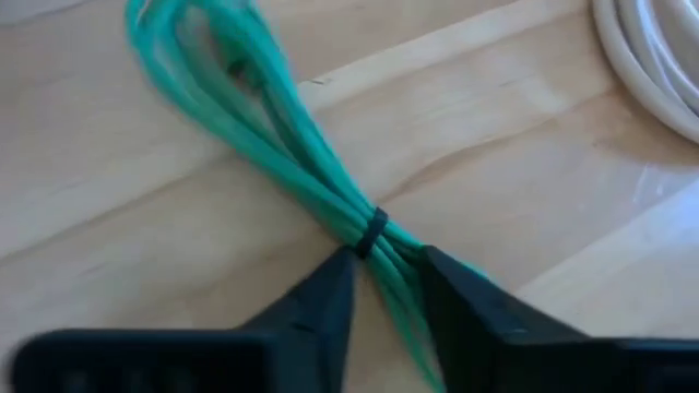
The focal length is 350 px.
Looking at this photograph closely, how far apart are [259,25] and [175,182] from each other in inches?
2.19

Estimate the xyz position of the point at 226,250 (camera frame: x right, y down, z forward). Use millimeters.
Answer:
(-38, 15, 105)

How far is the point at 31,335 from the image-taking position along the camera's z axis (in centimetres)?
9.5

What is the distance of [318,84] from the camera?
118mm

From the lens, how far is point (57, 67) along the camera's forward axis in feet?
0.34

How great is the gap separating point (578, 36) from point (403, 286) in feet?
0.40

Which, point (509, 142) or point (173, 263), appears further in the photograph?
point (509, 142)

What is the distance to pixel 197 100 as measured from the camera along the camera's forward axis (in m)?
0.10

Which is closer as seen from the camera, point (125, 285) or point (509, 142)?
point (125, 285)

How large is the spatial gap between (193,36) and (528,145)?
0.12 meters

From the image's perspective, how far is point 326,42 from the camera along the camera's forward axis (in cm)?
12.0

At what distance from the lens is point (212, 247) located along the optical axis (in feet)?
0.34

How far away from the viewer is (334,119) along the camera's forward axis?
118 mm

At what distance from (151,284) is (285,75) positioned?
0.07 meters

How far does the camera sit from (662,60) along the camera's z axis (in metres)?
0.14

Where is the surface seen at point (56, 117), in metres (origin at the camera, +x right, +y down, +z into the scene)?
(-0.086, -0.024, 0.101)
